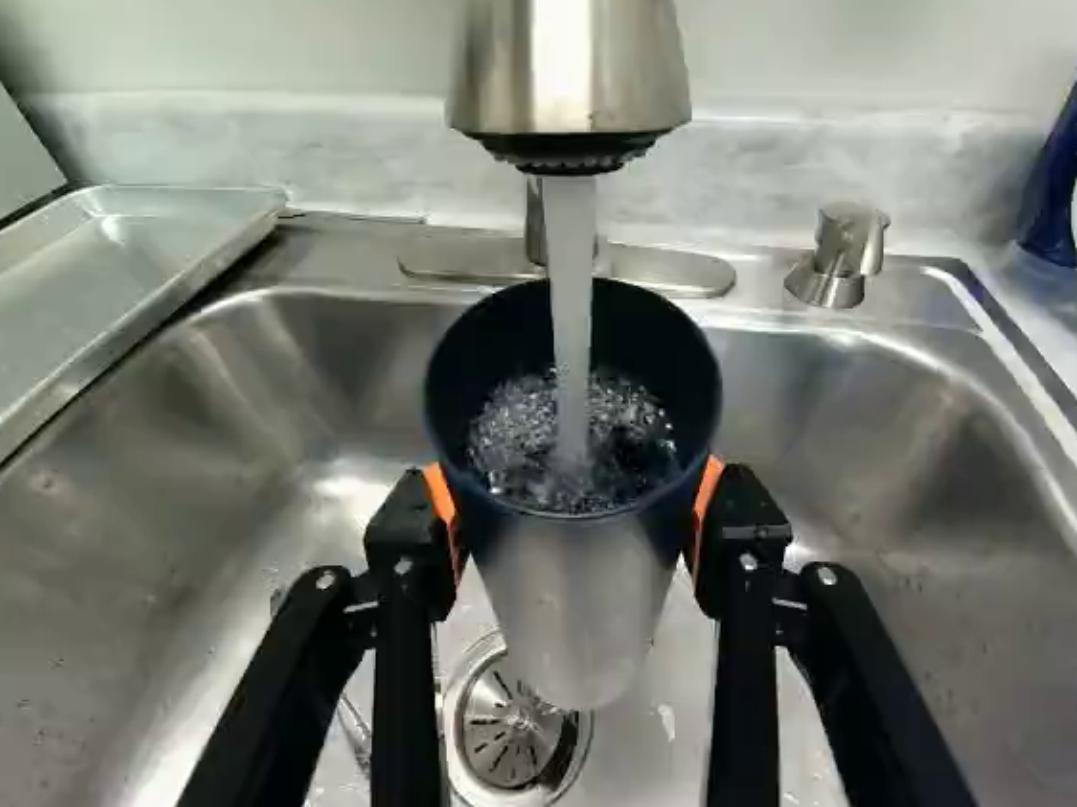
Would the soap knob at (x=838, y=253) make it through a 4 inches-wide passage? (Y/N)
Y.
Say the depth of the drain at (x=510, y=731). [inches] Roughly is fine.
Depth: 13 inches.
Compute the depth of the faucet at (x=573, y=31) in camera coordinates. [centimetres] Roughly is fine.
Close to 8 centimetres.
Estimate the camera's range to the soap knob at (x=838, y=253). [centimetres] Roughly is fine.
It's about 30 centimetres away.
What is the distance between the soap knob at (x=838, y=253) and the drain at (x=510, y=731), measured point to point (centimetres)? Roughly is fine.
I get 41 centimetres.
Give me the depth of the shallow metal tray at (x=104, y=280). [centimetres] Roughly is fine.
That's 36 centimetres.
